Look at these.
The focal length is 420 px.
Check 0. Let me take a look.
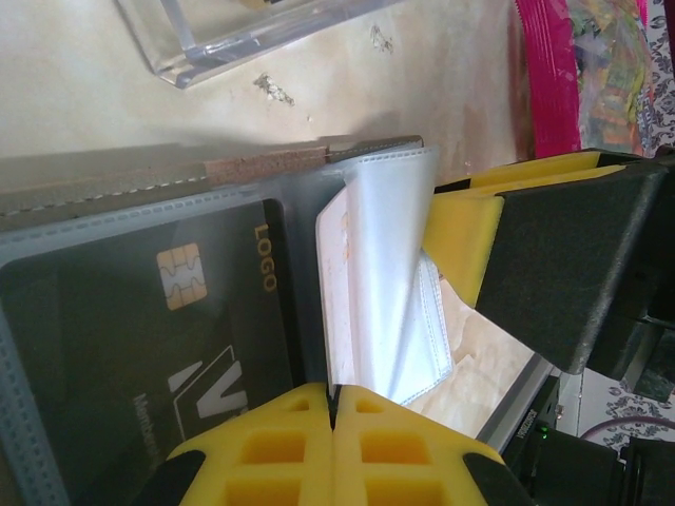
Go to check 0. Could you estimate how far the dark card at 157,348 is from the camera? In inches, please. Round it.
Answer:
3 inches
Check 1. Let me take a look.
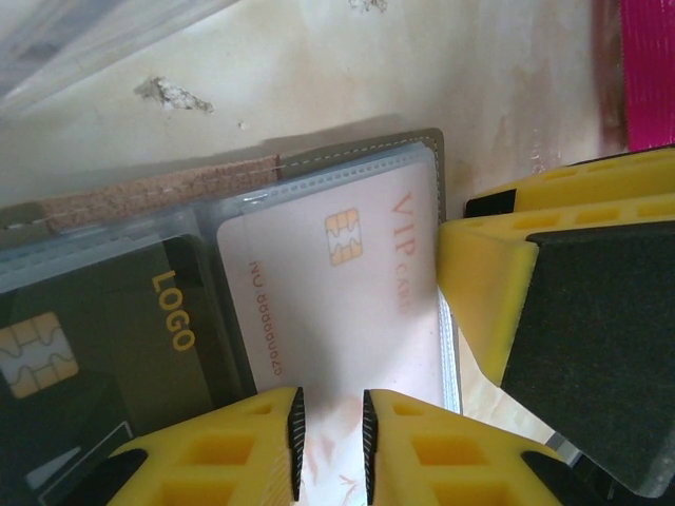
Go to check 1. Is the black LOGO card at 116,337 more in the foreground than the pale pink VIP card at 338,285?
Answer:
yes
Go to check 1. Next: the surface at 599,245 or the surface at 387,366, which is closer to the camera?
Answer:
the surface at 599,245
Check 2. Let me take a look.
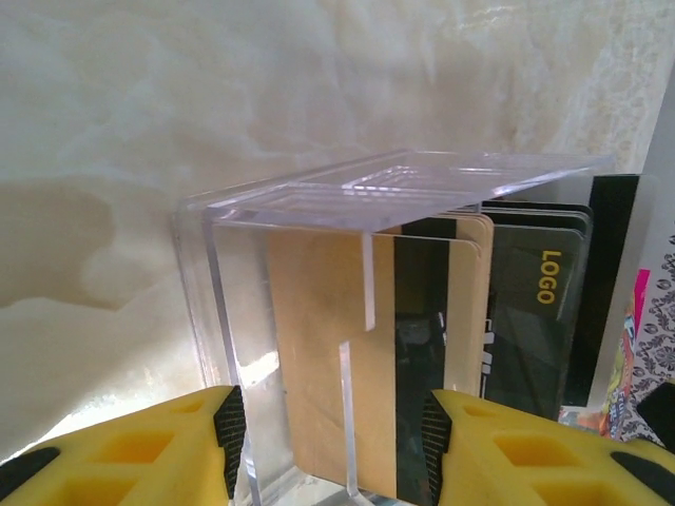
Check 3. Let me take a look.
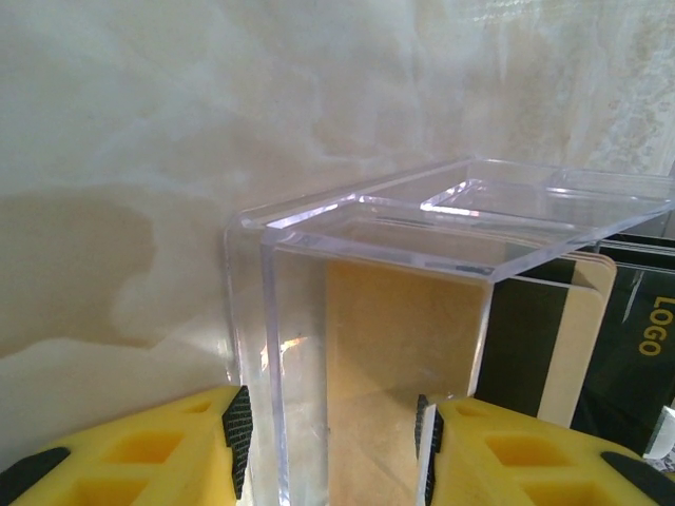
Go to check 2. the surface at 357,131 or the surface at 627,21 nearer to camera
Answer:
the surface at 357,131
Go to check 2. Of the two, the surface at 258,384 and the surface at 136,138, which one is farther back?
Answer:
the surface at 258,384
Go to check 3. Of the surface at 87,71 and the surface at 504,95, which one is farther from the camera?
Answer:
the surface at 504,95
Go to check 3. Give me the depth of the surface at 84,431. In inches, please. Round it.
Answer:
3 inches
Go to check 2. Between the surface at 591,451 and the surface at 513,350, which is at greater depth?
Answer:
the surface at 513,350
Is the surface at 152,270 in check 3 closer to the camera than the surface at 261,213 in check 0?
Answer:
yes
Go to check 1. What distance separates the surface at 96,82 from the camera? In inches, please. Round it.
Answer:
3 inches
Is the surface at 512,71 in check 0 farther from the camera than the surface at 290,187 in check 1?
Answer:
yes
